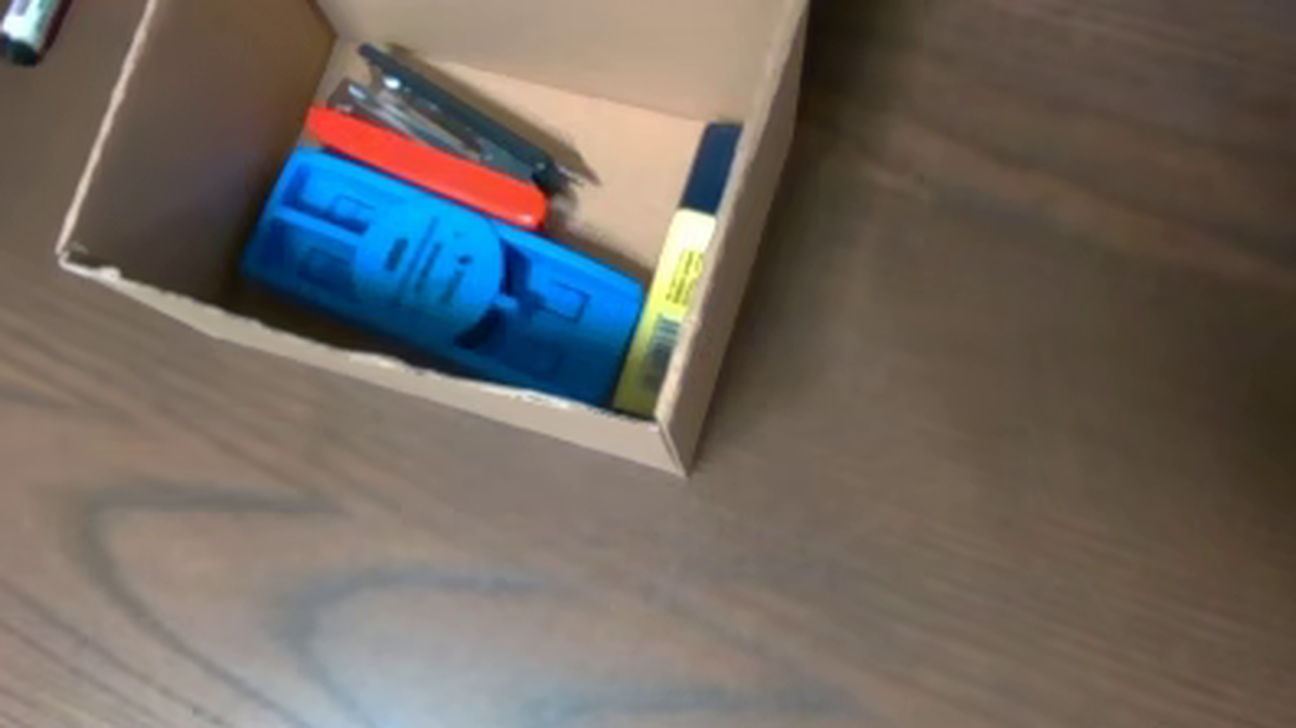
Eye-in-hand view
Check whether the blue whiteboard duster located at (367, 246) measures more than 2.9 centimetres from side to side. yes
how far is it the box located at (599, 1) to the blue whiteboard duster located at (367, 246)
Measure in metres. Estimated: 0.115 metres.
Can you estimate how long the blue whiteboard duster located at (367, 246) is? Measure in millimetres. About 142 millimetres, I think.
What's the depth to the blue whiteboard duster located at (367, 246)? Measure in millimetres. About 376 millimetres.
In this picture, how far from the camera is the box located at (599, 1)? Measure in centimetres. 33.8 centimetres from the camera.
